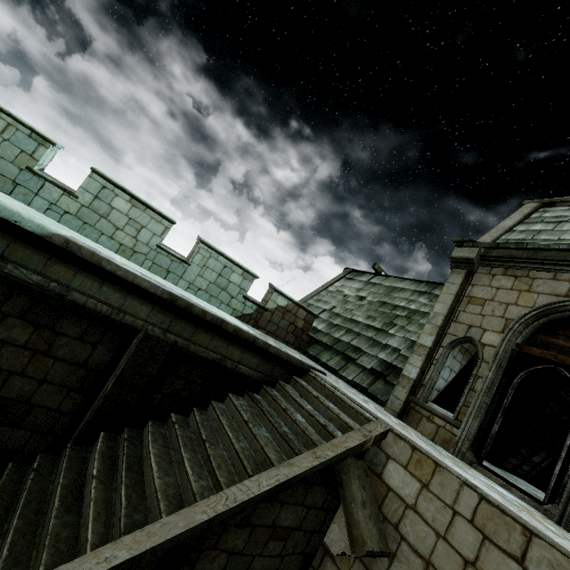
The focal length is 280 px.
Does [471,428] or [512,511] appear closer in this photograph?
[512,511]

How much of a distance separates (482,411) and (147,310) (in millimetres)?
6825

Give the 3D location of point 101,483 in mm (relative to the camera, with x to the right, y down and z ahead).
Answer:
(-2564, 2762, 3973)

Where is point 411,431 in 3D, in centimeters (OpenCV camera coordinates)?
(255, 297, 577)

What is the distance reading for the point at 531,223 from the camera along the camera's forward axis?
839 centimetres

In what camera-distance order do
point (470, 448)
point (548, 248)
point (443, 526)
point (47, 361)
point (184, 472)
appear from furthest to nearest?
point (548, 248) > point (470, 448) > point (47, 361) > point (184, 472) > point (443, 526)

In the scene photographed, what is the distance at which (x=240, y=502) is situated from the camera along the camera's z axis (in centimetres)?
347

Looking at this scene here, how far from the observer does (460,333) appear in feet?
22.7

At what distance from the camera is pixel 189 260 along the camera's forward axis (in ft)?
29.0

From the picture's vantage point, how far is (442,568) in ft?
11.3

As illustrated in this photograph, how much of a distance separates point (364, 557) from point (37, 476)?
4.75m

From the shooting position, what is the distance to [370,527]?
391cm

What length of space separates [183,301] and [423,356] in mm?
5869

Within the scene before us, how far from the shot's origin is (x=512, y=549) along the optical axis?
3.12 metres

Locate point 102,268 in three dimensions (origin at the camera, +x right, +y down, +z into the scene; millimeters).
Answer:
(-2853, -258, 4465)

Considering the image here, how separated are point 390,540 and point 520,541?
1.59 metres

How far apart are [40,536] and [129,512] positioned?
104 cm

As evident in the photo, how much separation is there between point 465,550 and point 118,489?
449cm

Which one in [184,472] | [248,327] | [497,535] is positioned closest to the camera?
[497,535]

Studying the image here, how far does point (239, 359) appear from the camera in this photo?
600 cm

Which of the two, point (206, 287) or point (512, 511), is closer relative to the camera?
point (512, 511)

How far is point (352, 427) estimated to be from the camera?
489 cm

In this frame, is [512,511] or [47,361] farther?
[47,361]
